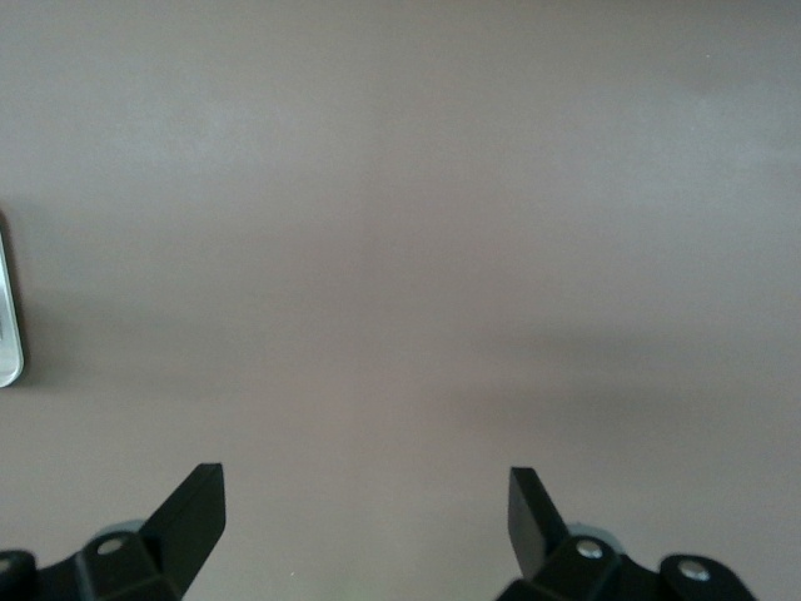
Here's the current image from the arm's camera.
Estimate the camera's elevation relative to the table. Approx. 54.6 centimeters
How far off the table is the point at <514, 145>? Approx. 0.0 centimeters
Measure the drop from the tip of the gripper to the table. Approx. 39.5 centimeters
